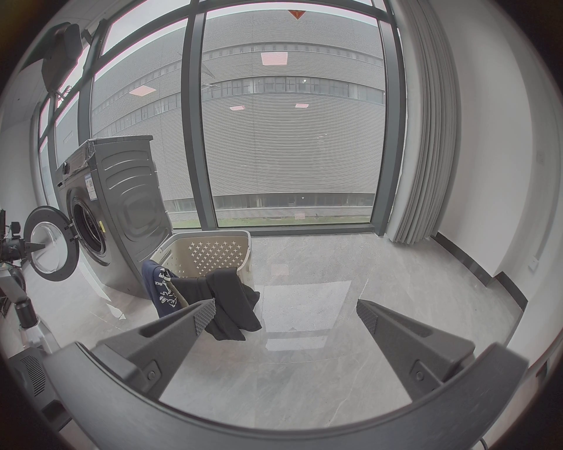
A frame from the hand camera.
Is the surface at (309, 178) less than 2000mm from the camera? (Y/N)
Y

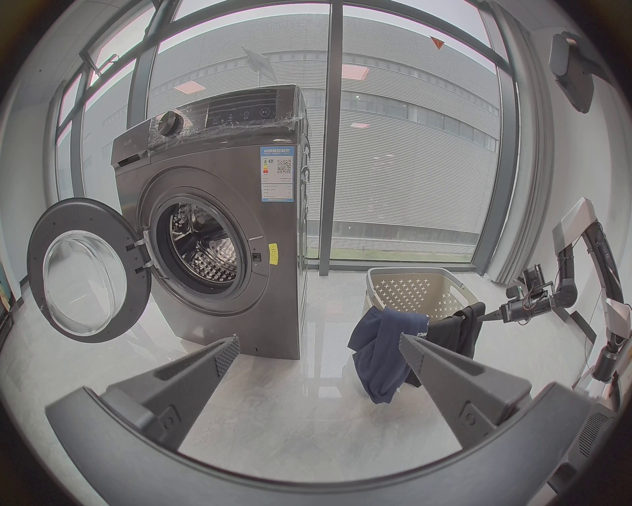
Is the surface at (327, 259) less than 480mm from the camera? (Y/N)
N

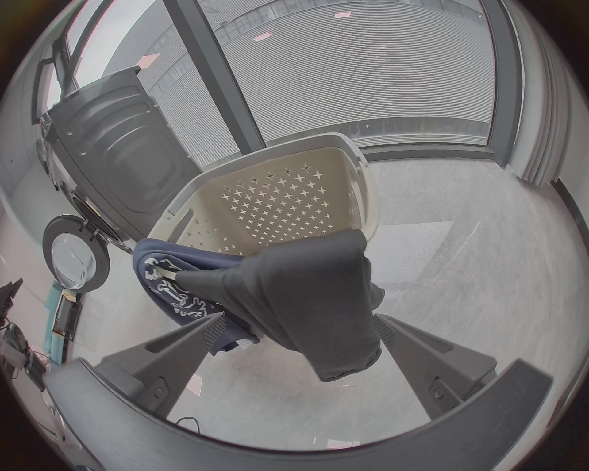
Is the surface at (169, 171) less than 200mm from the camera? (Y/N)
N

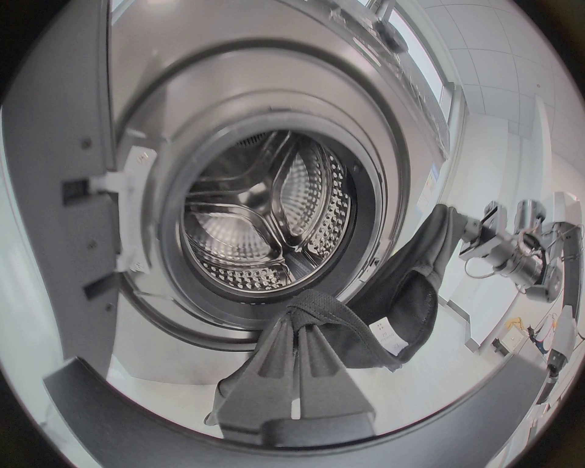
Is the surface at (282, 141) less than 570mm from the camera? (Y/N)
Y

